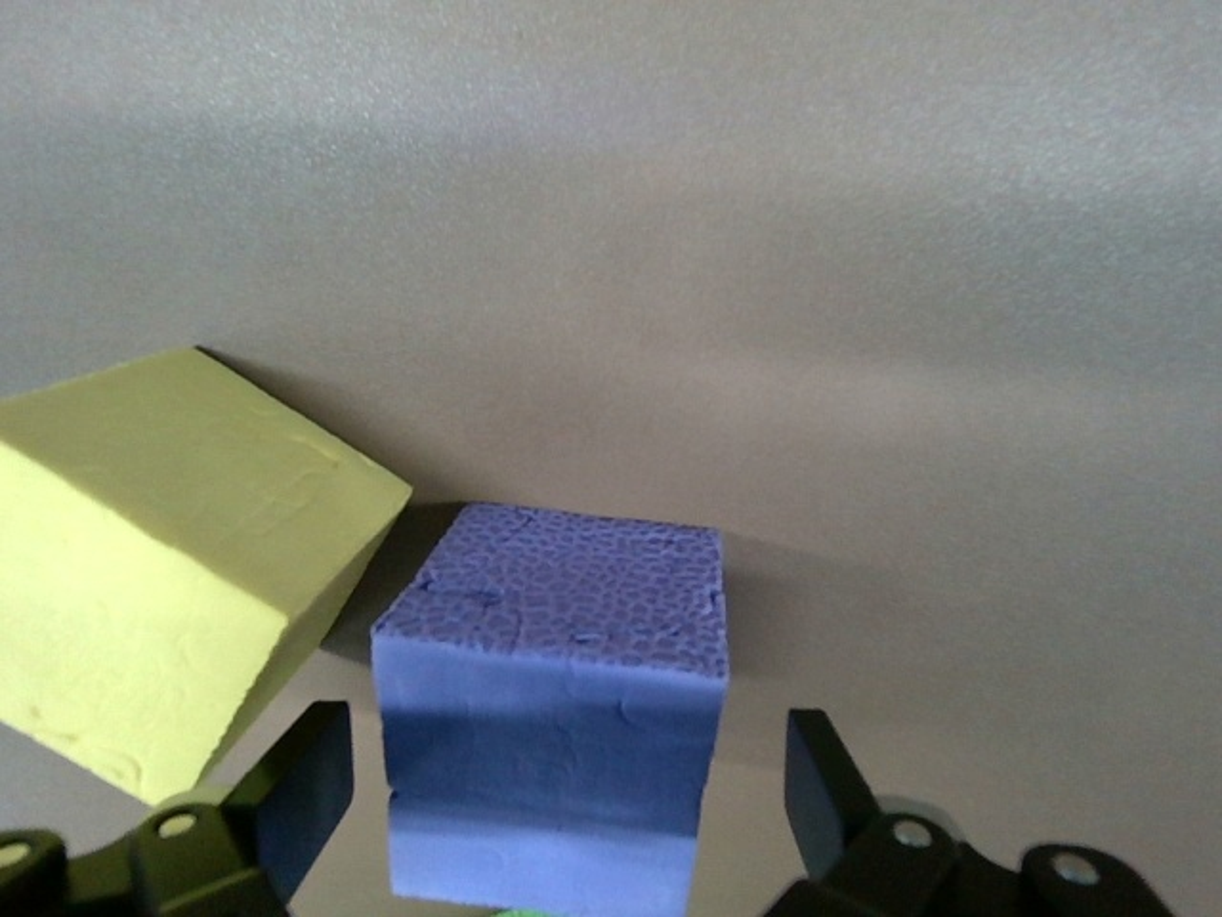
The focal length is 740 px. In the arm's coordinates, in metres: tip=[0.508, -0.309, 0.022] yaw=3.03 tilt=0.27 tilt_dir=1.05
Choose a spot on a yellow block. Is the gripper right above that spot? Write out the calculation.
Yellow block: at (163, 554)
Spot straight below the gripper: (570, 746)
Error right in the image ≈ -0.064 m
Error up in the image ≈ 0.058 m
Image right, in the arm's axes = (cos(yaw), sin(yaw)) = (cos(3.03), sin(3.03)) = (-0.994, 0.111)
Image up, in the arm's axes = (-sin(yaw), cos(yaw)) = (-0.111, -0.994)
Move = error right * image right + error up * image up = -0.064 * (-0.994, 0.111) + 0.058 * (-0.111, -0.994) = (0.057, -0.065) m
Target = tip + move = (0.508, -0.309) + (0.057, -0.065) = (0.565, -0.374) m
Distance to move = sqrt(0.057^2 + (-0.065)^2) = 0.086 m
Lined up (within 0.02 m)? 0.086 >= 0.02, so no
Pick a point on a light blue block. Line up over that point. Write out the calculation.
Light blue block: at (554, 725)
Spot straight below the gripper: (570, 746)
Error right in the image ≈ 0.004 m
Error up in the image ≈ 0.030 m
Image right, in the arm's axes = (cos(yaw), sin(yaw)) = (cos(3.03), sin(3.03)) = (-0.994, 0.111)
Image up, in the arm's axes = (-sin(yaw), cos(yaw)) = (-0.111, -0.994)
Move = error right * image right + error up * image up = 0.004 * (-0.994, 0.111) + 0.030 * (-0.111, -0.994) = (-0.007, -0.029) m
Target = tip + move = (0.508, -0.309) + (-0.007, -0.029) = (0.501, -0.338) m
Distance to move = sqrt((-0.007)^2 + (-0.029)^2) = 0.030 m
Lined up to begin with (within 0.02 m)? 0.030 >= 0.02, so no
